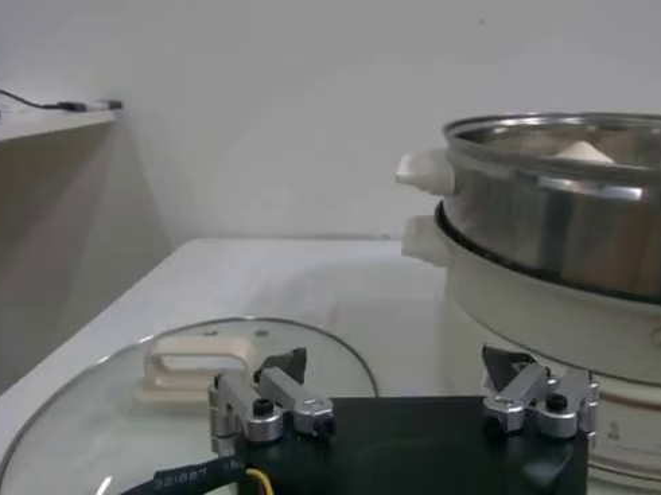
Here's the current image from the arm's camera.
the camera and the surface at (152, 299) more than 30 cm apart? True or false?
true
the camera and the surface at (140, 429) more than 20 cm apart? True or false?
true
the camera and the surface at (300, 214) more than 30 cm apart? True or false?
true
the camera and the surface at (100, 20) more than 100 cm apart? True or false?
false
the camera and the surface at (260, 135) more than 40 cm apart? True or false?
true
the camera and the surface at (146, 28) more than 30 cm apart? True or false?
true
